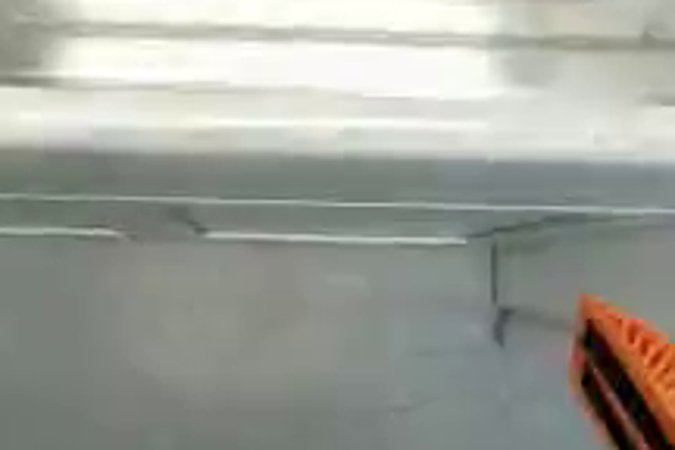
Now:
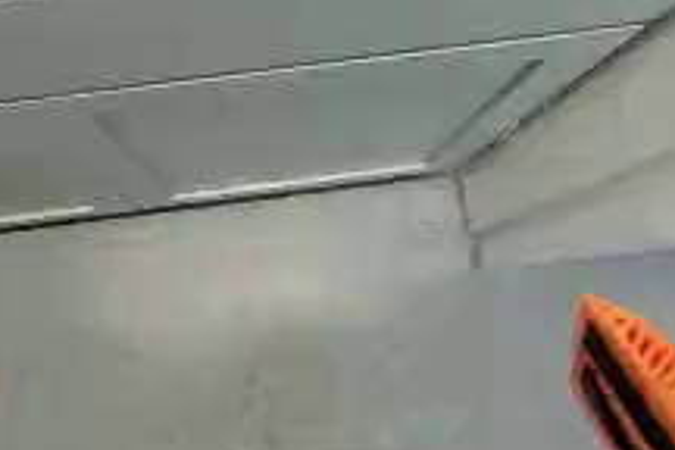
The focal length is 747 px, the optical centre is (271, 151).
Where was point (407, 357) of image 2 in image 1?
[416, 422]
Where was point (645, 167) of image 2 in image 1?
out of view
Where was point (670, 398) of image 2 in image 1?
on the gripper
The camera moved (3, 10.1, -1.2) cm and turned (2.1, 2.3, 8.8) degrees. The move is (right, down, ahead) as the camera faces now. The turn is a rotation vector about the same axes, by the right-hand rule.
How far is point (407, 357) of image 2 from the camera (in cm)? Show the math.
Match in image 1: (416, 422)
Lens distortion: small
Without the rotation = (416, 422) rotated by (-2.1, -2.3, -8.8) degrees = (429, 428)
Disparity in y = 428 − 357 = 71 px
Pixels from centre = 428 − 151 = 277 px
Depth = (focal length × move down − pixels from centre × move ahead) ÷ disparity = (747 × 10.1 − 277 × (-1.2)) ÷ 71 = (7544.7 − (-332.4)) ÷ 71 = 7877.1 ÷ 71 = 110.9 cm
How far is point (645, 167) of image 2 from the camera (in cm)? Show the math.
Match in image 1: out of view, so can't triangulate
Depth ≈ 59.7 cm
